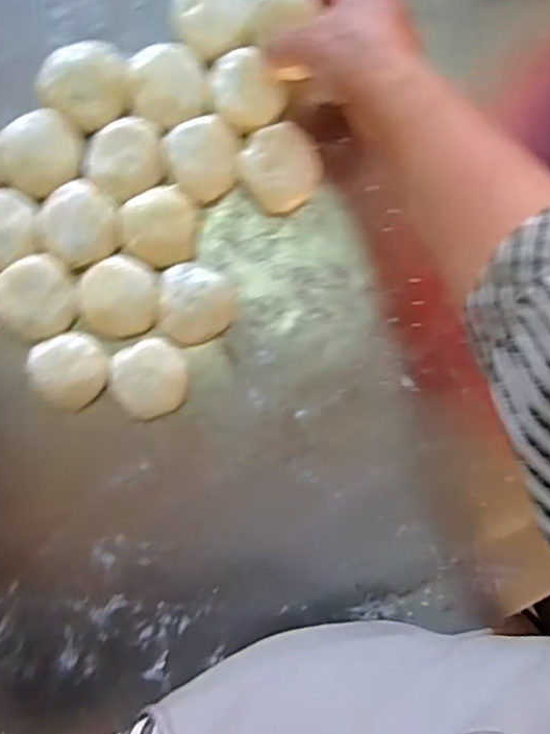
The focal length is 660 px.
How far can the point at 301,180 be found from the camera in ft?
1.57

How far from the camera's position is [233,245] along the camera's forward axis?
48.9cm

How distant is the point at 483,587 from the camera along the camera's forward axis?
499mm

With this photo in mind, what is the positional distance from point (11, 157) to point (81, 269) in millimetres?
89

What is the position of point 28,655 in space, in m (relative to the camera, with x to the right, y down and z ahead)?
(-0.179, 0.209, 0.474)

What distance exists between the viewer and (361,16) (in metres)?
0.38

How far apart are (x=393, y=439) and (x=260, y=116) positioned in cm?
25.4

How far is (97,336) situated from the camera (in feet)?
1.53

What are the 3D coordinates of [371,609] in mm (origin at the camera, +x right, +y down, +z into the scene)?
(73, 183, 491)

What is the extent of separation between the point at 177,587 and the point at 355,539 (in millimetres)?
137

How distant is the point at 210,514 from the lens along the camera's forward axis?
1.579 ft

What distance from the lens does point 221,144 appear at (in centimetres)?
47.4

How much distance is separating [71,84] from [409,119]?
0.25m

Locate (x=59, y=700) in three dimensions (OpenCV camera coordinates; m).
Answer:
(-0.157, 0.243, 0.474)

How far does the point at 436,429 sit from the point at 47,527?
0.30 metres

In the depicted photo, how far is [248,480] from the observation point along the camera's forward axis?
48.3 centimetres

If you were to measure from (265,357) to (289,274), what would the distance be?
6.4 centimetres

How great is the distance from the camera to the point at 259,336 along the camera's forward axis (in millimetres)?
487
